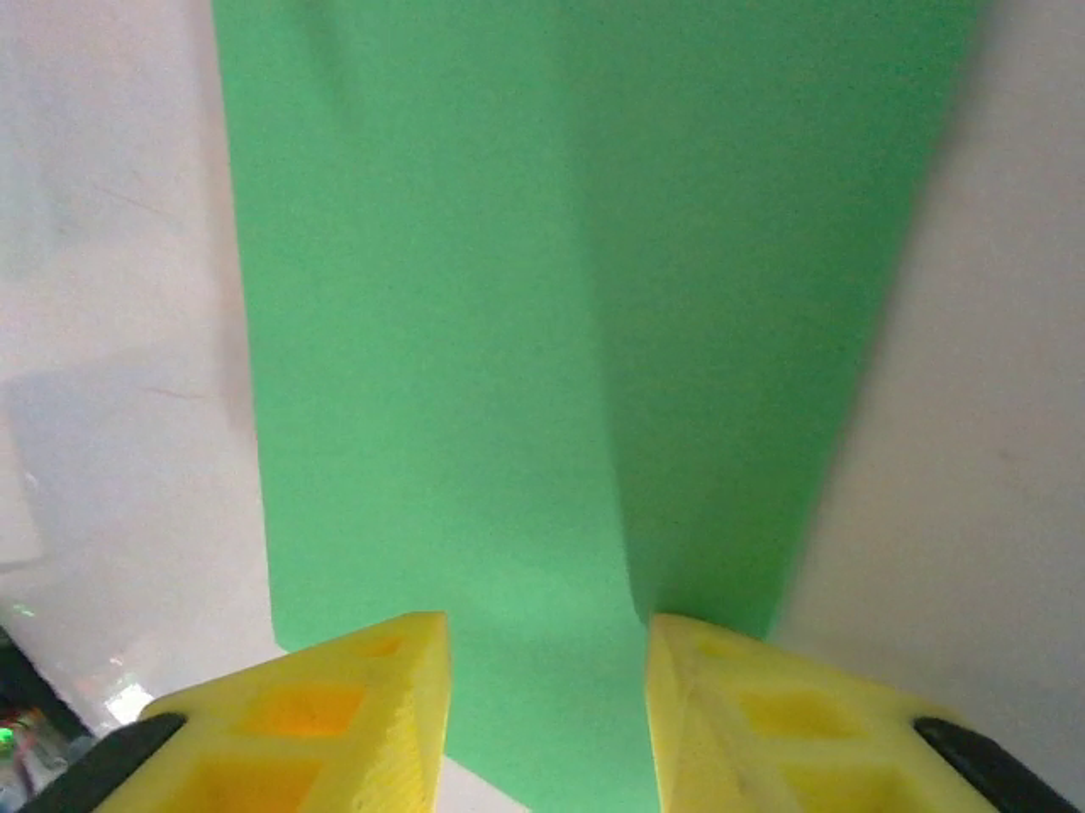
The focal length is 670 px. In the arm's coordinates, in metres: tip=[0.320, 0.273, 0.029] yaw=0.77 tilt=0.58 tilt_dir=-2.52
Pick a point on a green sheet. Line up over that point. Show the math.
Green sheet: pixel (570, 246)
Where the gripper would land: (593, 597)
Offset right in the picture ≈ -0.005 m
Offset up in the picture ≈ 0.054 m
Picture right, in the arm's axes = (cos(yaw), sin(yaw)) = (cos(0.77), sin(0.77)) = (0.718, 0.696)
Picture up, in the arm's axes = (-sin(yaw), cos(yaw)) = (-0.696, 0.718)
Move = offset right * picture right + offset up * picture up = -0.005 * (0.718, 0.696) + 0.054 * (-0.696, 0.718) = (-0.041, 0.035) m
Goal = tip + move = (0.320, 0.273) + (-0.041, 0.035) = (0.279, 0.308) m
Distance to move = sqrt((-0.041)^2 + 0.035^2) = 0.054 m
Already lined up (within 0.02 m)? 0.054 >= 0.02, so no
